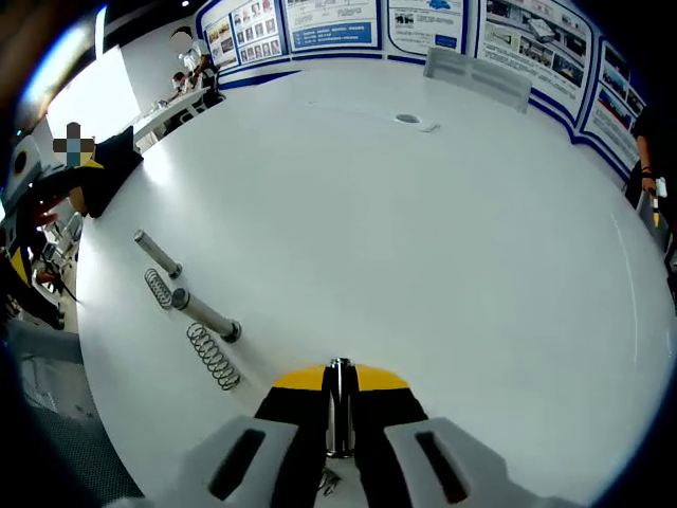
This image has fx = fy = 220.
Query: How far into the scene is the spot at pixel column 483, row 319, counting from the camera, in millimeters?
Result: 128
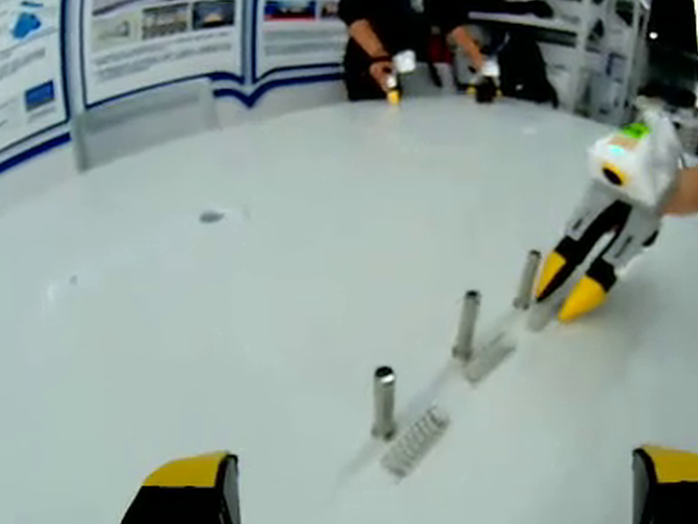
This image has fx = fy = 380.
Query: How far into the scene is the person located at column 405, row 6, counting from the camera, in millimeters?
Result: 1217
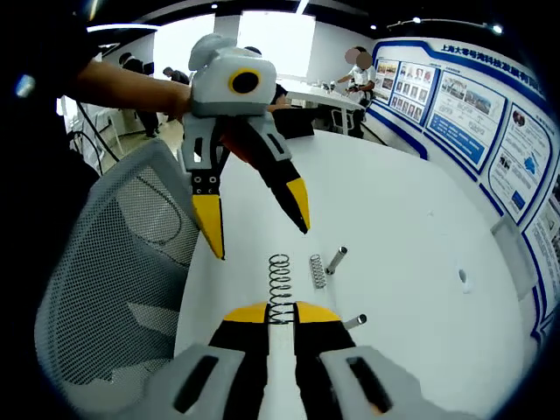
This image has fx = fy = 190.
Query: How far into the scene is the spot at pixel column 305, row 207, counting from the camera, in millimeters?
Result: 162
